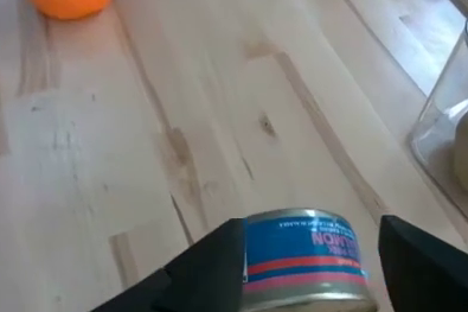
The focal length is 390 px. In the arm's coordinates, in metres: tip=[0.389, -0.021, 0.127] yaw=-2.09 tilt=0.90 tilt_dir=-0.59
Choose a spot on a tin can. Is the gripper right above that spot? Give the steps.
Tin can: at (303, 277)
Where the gripper would land: (297, 287)
Offset right in the image ≈ 0.003 m
Offset up in the image ≈ 0.004 m
Image right, in the arm's axes = (cos(yaw), sin(yaw)) = (cos(-2.09), sin(-2.09)) = (-0.496, -0.868)
Image up, in the arm's axes = (-sin(yaw), cos(yaw)) = (0.868, -0.496)
Move = offset right × image right + offset up × image up = 0.003 × (-0.496, -0.868) + 0.004 × (0.868, -0.496) = (0.002, -0.005) m
Target = tip + move = (0.389, -0.021) + (0.002, -0.005) = (0.391, -0.026) m
Length of the move = √(0.002² + (-0.005)²) = 0.005 m
Lined up (within 0.02 m)? 0.005 < 0.02, so yes
